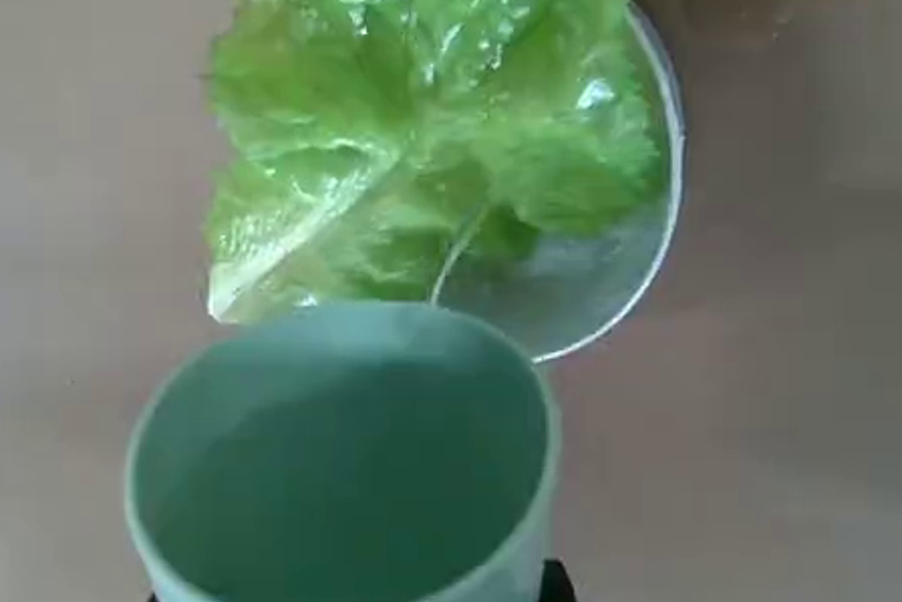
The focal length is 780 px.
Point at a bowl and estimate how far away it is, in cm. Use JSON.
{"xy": [594, 270], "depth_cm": 20.3}
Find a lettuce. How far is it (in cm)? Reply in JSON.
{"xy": [413, 67], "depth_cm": 19.6}
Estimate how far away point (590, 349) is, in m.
0.262
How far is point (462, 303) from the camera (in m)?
0.233
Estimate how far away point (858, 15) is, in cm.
18.5
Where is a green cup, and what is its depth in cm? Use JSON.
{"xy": [341, 532], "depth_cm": 16.2}
